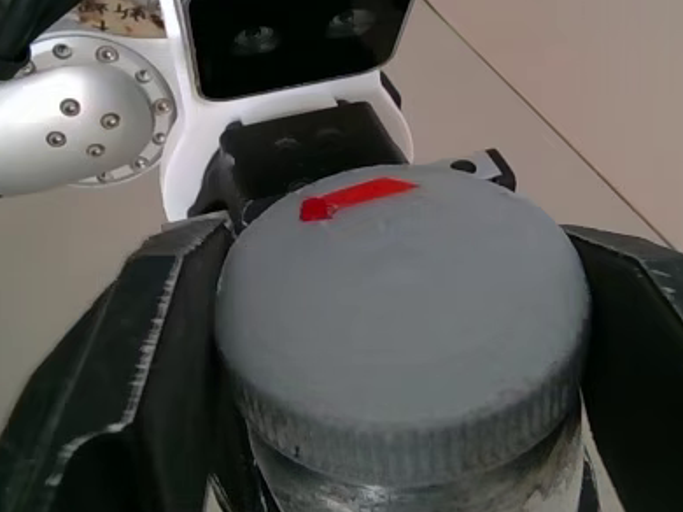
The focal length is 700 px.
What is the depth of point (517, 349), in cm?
7.6
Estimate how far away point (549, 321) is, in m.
0.079
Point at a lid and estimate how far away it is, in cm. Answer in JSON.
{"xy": [398, 311], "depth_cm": 8.1}
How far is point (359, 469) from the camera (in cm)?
7.3
